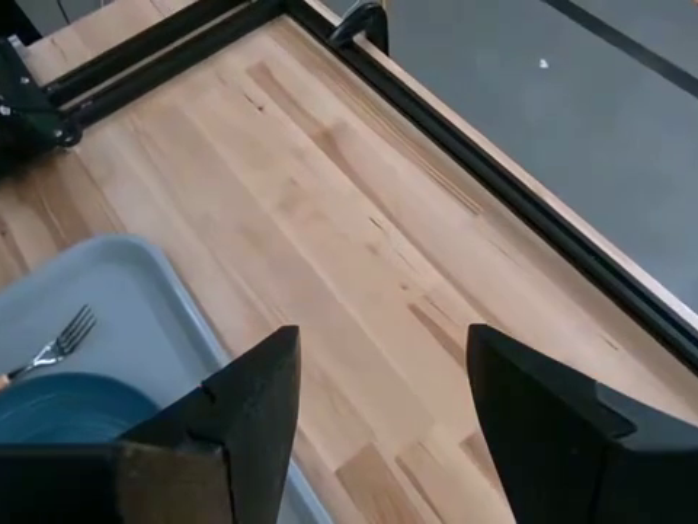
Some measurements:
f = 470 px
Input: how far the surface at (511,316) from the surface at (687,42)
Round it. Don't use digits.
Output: Seventy-three inches
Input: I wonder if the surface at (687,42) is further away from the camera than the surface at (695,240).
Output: Yes
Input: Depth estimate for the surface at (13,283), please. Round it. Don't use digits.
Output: Seventeen inches
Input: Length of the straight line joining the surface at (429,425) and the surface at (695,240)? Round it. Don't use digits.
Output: Fifty-four inches
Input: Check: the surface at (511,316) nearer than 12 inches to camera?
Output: No
